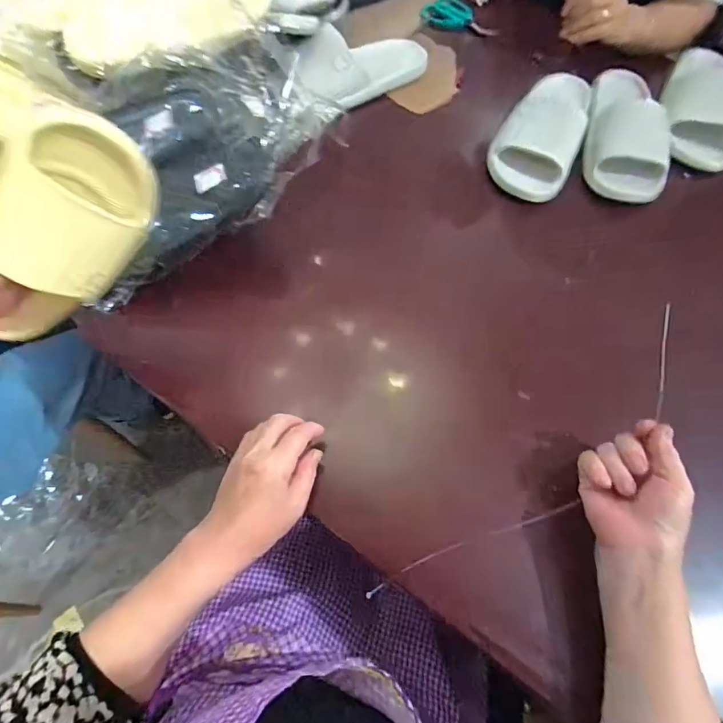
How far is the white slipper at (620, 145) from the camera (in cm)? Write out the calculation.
Edge pixels: (624, 69), (624, 203)
Real size across the line of sight ≈ 19.9 cm
Size in the image = 203 - 69 = 134 px
Focal length ≈ 440 px
Depth = focal length × real size / size in the image = 440 × 19.9 / 134 = 65.3 cm
